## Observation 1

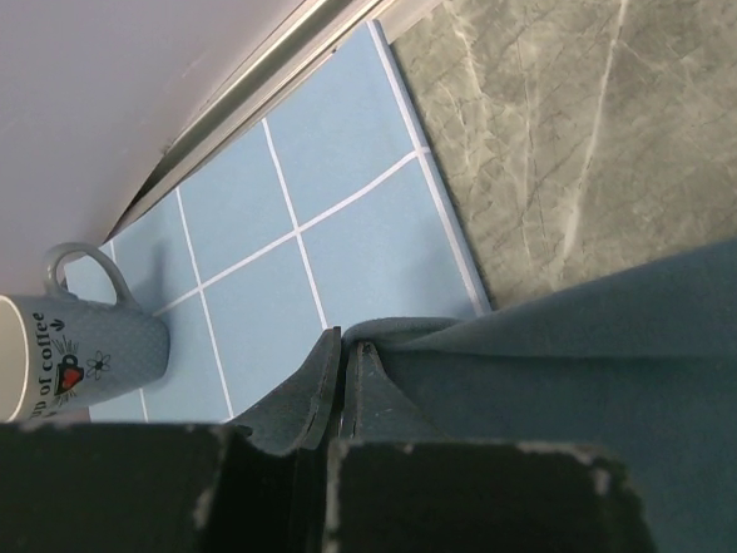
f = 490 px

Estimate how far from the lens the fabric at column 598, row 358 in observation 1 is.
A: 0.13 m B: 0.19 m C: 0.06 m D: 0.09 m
B
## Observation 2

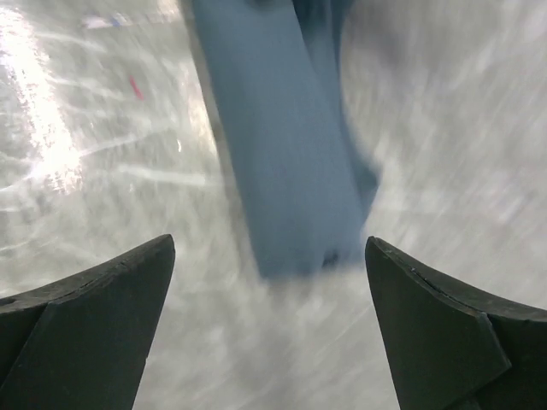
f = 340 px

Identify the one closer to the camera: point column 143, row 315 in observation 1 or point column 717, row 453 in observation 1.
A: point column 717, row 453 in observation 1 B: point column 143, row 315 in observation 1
A
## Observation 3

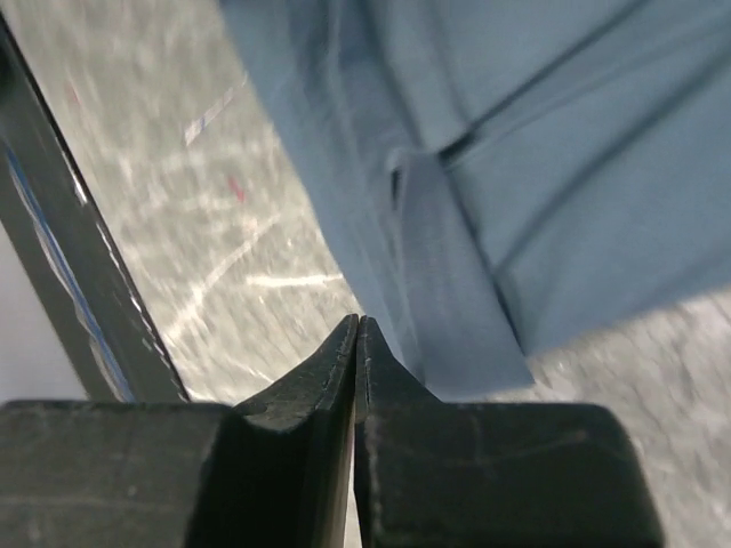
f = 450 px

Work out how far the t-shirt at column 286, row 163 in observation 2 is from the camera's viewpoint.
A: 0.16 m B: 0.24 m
B
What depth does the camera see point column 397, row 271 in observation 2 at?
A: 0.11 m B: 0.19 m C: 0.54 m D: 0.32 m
A
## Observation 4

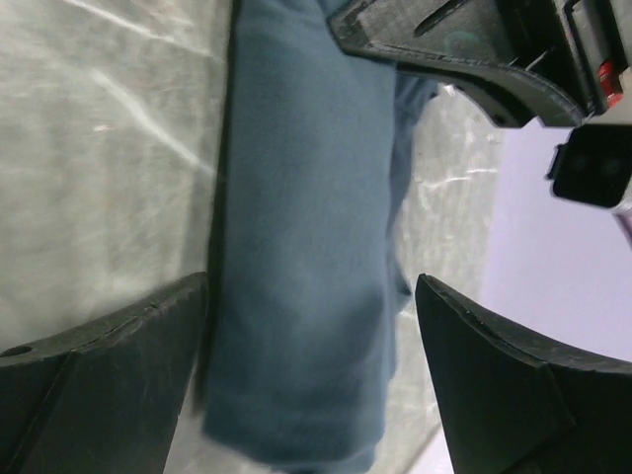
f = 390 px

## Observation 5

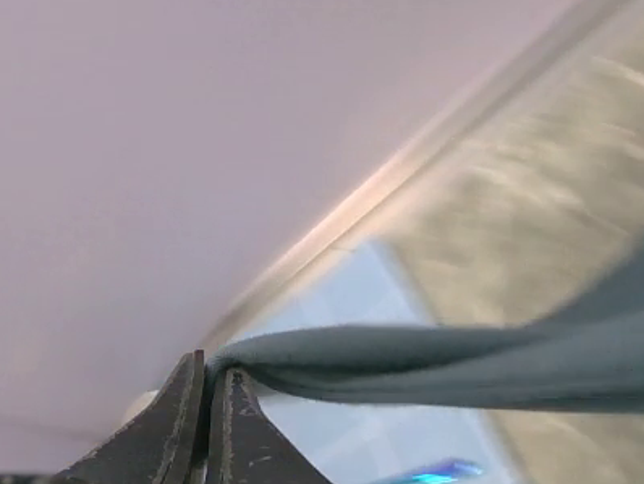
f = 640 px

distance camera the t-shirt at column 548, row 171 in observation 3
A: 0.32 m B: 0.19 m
B
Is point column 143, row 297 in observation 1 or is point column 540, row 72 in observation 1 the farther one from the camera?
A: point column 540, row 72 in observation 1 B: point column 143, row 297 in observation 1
B
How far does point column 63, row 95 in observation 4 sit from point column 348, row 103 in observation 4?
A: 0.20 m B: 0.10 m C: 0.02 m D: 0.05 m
B
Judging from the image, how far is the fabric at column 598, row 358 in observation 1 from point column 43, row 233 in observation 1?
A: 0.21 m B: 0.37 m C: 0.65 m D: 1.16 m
B
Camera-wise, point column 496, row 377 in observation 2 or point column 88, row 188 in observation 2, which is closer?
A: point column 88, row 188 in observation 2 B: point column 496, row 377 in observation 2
B
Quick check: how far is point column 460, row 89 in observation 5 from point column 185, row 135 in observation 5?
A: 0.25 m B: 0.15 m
A
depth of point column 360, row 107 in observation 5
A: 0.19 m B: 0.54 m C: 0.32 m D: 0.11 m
B
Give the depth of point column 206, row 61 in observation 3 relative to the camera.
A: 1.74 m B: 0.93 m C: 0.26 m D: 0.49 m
C
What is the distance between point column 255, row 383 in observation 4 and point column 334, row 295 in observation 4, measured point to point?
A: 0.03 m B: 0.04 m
B
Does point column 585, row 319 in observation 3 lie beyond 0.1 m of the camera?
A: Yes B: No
A
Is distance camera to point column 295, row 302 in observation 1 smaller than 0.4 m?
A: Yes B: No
A
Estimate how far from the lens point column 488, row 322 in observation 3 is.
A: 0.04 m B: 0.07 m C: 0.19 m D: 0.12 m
C
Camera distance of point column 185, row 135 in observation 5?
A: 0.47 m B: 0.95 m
A
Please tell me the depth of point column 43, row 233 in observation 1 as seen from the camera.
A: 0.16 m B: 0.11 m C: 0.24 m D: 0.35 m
D
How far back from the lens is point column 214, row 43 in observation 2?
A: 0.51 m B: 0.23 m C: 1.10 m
B
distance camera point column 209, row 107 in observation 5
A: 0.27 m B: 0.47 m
B
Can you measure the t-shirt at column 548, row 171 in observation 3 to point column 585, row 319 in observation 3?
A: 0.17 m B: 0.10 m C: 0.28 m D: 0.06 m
D
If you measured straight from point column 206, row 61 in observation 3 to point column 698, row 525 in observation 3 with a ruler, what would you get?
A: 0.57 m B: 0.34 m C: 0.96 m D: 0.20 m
B
